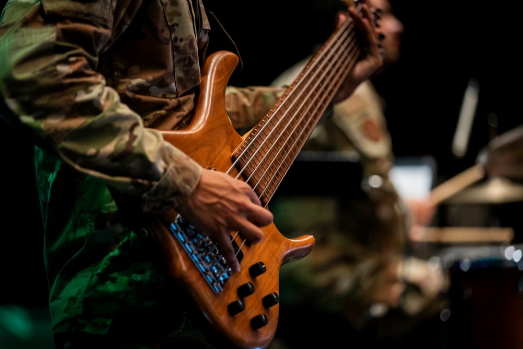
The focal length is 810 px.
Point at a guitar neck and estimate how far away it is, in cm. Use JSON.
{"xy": [297, 114], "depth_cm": 115.1}
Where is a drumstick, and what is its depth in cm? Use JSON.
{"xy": [456, 183], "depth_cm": 272.3}
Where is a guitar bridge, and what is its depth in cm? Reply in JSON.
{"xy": [204, 254], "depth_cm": 92.1}
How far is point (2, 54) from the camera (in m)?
0.865
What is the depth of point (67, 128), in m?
0.864
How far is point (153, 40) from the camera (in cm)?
97.8
